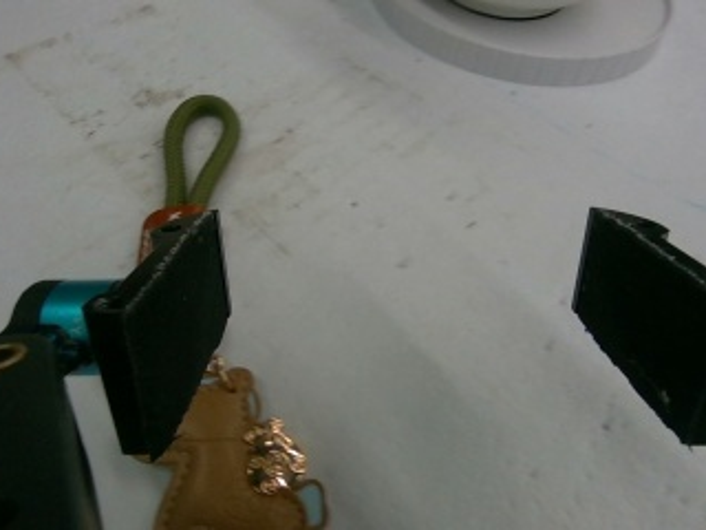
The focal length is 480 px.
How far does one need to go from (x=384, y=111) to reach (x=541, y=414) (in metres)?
0.14

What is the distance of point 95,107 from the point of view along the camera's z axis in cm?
20.5

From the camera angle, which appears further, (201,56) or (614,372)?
(201,56)

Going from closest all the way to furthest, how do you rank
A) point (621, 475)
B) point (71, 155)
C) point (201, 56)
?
point (621, 475) < point (71, 155) < point (201, 56)

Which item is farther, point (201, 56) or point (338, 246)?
point (201, 56)

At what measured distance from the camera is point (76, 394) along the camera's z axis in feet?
0.44

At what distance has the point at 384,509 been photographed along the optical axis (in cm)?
12.3

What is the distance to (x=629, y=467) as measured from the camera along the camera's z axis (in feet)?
0.43

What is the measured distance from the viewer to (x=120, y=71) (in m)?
0.22

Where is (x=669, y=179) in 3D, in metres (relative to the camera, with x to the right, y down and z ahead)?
(0.133, -0.036, 0.197)

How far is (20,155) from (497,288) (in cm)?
18.6

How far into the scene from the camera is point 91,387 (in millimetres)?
135

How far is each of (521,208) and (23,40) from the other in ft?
0.80

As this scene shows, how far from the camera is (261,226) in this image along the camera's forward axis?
0.565 feet

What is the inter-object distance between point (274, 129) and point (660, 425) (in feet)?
0.57

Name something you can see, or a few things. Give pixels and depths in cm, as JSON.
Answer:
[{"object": "keychain", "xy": [199, 166], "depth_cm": 18.8}]

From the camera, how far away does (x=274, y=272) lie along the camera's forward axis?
0.16 m

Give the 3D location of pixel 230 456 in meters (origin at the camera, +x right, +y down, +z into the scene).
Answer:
(-0.031, 0.048, 0.122)
